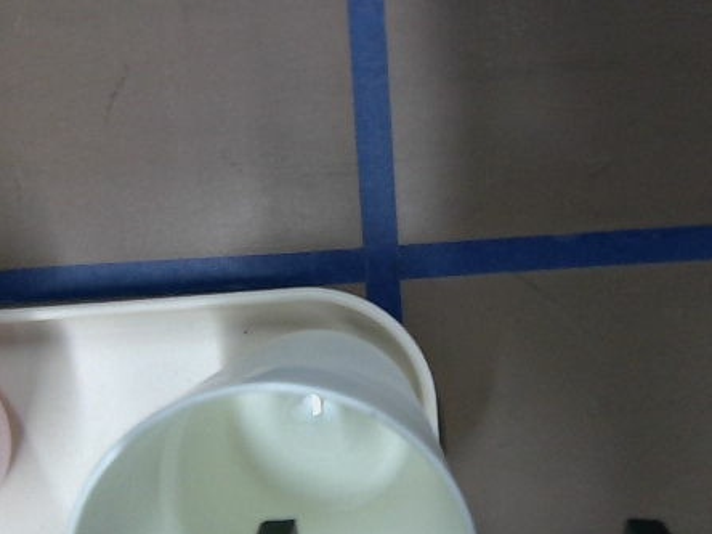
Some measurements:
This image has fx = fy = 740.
1. What distance is the spot at pixel x=403, y=470 from the camera at?
1) 21.6 cm 2) 45.1 cm 3) 5.0 cm 4) 10.4 cm
1)
2. how far away is the spot at pixel x=618, y=87 from the camera in this shot
1) 19.9 cm 2) 36.4 cm
1)
3. Tell me the distance from the viewpoint to the spot at pixel x=254, y=90.
1) 20.5 cm 2) 87.8 cm 3) 42.5 cm
1)
